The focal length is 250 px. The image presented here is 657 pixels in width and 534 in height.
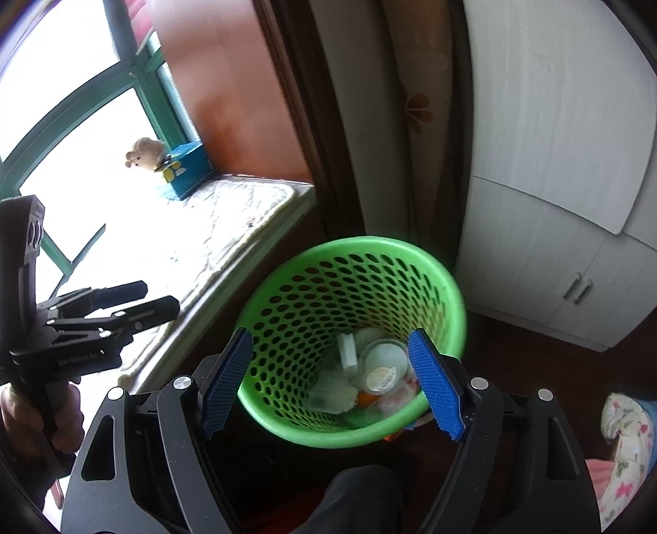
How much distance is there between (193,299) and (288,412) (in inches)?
7.10

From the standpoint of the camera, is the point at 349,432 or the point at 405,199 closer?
the point at 349,432

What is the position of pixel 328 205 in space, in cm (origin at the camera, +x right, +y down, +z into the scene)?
(-0.3, -9.9, 41.1)

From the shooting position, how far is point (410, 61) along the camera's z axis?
379mm

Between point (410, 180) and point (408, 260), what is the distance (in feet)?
1.420

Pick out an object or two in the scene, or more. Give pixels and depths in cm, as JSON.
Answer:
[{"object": "green basket", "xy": [448, 304], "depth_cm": 24.1}, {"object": "blue box", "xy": [187, 171], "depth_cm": 47.3}, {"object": "plush toy", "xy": [144, 158], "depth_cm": 41.5}, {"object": "quilted mattress", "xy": [230, 230], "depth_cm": 34.4}]

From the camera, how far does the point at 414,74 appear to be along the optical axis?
39.8 centimetres

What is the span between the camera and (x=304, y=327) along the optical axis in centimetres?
41.2

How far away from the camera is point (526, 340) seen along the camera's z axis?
0.609 metres

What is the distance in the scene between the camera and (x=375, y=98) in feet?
1.380

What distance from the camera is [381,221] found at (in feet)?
1.943

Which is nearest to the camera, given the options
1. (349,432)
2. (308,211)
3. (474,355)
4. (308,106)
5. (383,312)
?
(349,432)

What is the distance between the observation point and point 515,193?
0.383 m

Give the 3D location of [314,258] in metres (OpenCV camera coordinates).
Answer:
(-0.023, -0.010, 0.367)

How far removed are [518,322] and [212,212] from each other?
34.32 inches

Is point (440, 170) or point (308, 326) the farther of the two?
point (440, 170)

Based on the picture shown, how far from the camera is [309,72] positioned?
0.266 m

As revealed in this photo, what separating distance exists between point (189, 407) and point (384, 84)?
0.594 m
